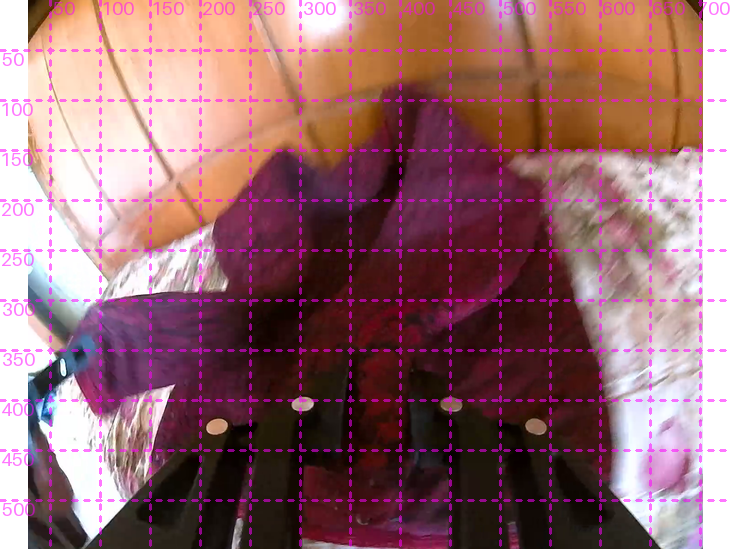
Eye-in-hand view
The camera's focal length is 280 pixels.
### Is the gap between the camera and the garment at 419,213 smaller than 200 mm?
no

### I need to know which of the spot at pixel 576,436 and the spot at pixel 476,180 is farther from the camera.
the spot at pixel 476,180

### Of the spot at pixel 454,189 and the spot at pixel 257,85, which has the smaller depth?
the spot at pixel 454,189

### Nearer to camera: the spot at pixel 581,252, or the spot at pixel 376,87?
the spot at pixel 581,252

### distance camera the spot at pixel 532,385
153 mm

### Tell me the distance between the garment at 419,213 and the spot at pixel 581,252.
177 mm

